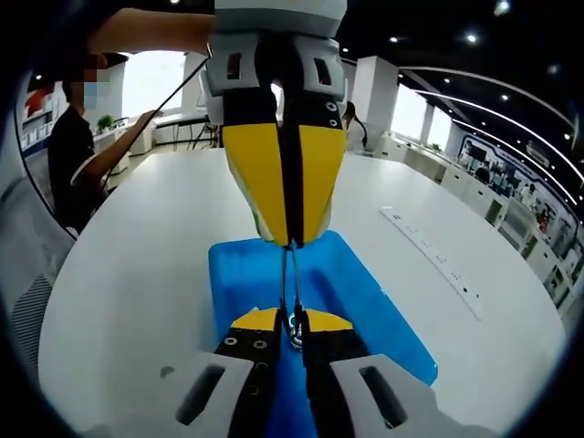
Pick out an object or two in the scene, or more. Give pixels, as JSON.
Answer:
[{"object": "tweezers", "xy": [289, 274]}, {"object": "washer", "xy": [294, 320]}]

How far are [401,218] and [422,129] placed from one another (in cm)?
602.0

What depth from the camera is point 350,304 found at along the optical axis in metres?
0.16

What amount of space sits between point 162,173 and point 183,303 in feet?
1.25

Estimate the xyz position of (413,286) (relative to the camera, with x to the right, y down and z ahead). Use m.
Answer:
(0.156, 0.082, 0.205)

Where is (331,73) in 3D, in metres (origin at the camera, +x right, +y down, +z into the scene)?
(0.021, -0.081, 0.080)

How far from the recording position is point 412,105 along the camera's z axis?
3849 millimetres

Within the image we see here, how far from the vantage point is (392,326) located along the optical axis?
4.62 inches

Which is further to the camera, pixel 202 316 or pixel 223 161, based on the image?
pixel 223 161

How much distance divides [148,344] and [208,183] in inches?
12.63

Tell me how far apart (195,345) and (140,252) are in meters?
0.15

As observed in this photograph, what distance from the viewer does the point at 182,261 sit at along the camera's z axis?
0.19m

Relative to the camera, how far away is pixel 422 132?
4.35 meters

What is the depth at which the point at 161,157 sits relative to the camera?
50.3 cm

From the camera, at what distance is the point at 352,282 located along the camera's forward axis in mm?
162

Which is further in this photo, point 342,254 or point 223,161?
point 223,161

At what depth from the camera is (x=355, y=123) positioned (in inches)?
76.10

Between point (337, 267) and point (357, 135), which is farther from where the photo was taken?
point (357, 135)
